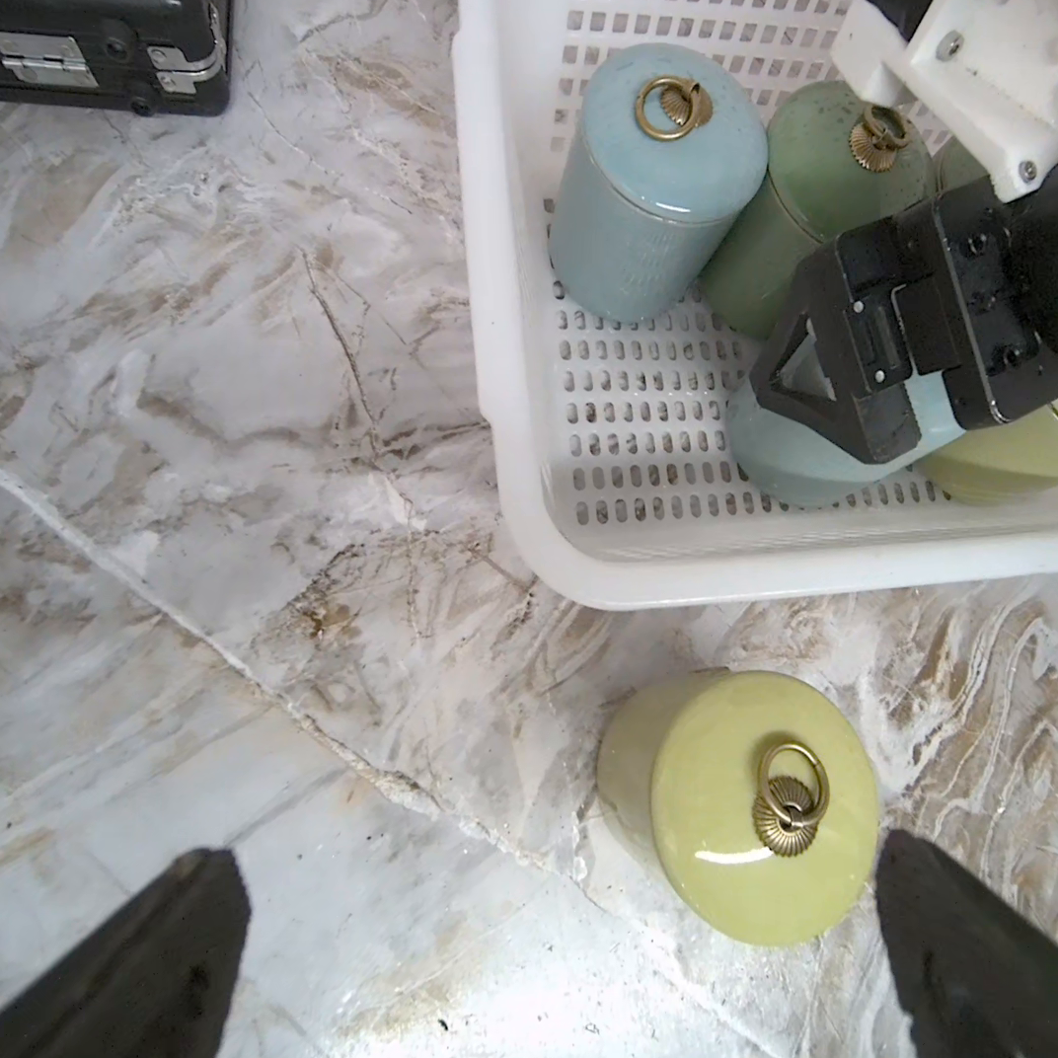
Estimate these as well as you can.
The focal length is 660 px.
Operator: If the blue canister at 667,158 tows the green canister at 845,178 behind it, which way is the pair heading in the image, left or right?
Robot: left
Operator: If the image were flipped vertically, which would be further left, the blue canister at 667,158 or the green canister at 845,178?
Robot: the blue canister
